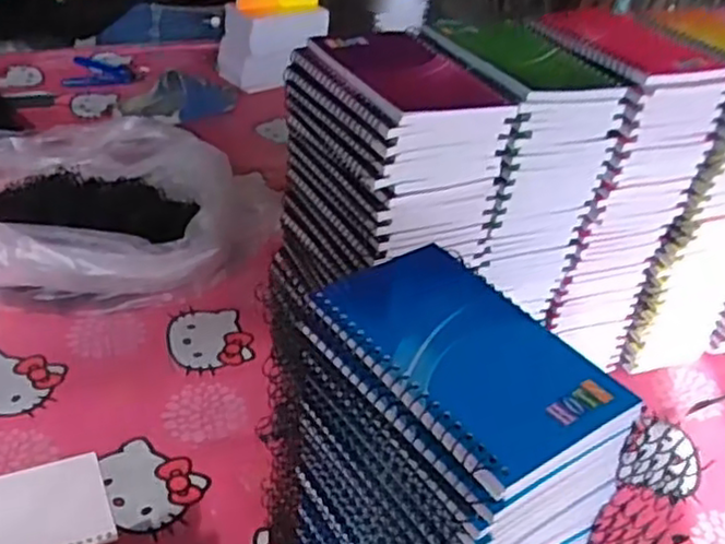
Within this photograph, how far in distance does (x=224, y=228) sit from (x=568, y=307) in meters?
0.34

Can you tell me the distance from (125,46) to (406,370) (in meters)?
1.09

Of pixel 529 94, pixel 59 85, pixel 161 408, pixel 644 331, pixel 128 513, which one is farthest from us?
pixel 59 85

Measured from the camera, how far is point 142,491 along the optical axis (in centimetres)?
53.6

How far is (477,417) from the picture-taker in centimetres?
30.2

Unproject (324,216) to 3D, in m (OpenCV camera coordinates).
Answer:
(-0.026, -0.038, 0.525)

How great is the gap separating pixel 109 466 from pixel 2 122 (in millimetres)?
615

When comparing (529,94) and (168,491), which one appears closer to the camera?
(529,94)

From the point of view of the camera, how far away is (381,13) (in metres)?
1.25

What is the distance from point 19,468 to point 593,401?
424 millimetres

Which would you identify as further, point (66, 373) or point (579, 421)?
point (66, 373)

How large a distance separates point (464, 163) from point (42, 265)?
0.37 m

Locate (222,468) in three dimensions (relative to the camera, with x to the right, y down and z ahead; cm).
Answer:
(-10.5, 14.6, 56.2)

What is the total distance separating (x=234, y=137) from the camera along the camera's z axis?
1015mm

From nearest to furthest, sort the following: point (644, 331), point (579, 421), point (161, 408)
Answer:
point (579, 421)
point (161, 408)
point (644, 331)

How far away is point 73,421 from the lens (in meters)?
0.58

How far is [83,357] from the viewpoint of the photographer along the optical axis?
639mm

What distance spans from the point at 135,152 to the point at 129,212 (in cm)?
14.6

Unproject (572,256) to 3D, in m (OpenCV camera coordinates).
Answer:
(0.160, -0.012, 0.590)

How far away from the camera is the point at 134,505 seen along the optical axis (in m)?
0.53

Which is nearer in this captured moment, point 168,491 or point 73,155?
point 168,491

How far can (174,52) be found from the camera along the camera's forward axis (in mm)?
1206

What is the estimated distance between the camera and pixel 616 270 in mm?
638
